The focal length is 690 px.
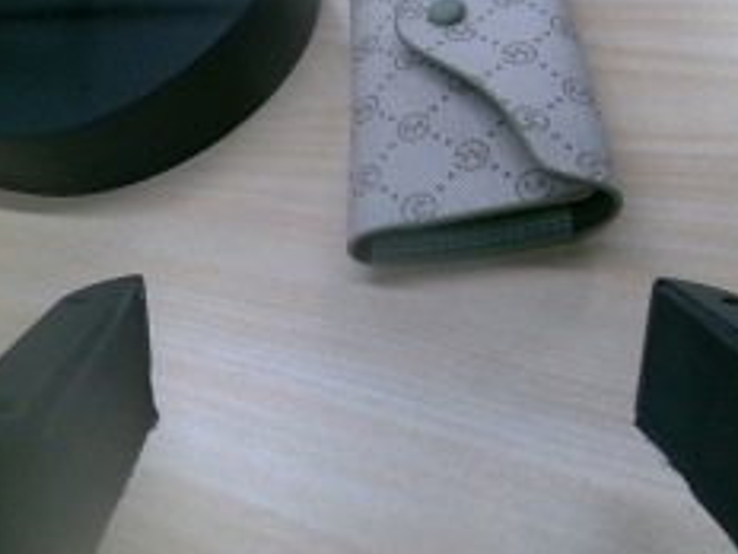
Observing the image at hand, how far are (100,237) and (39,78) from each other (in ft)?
0.314

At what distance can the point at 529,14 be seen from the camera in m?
0.183

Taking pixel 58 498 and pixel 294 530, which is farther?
pixel 294 530

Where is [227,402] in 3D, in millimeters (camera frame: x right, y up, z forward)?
(-36, -32, 173)

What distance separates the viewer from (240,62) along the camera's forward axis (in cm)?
21.2

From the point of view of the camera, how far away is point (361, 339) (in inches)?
6.82

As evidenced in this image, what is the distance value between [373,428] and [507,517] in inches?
1.39

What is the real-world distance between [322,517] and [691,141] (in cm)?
13.1

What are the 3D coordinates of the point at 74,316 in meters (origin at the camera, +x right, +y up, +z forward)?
(-0.036, -0.005, 0.083)

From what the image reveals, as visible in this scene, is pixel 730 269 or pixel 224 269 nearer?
pixel 730 269

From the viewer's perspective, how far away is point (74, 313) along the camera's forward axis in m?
0.085

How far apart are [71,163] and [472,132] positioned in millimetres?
126

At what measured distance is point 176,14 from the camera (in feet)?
0.867

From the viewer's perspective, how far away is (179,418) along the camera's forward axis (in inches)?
6.82

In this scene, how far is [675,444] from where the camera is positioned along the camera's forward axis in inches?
3.66

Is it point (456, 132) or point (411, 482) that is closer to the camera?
point (411, 482)

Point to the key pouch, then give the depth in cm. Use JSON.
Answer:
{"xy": [478, 90], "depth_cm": 17.7}

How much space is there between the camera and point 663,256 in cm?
16.6
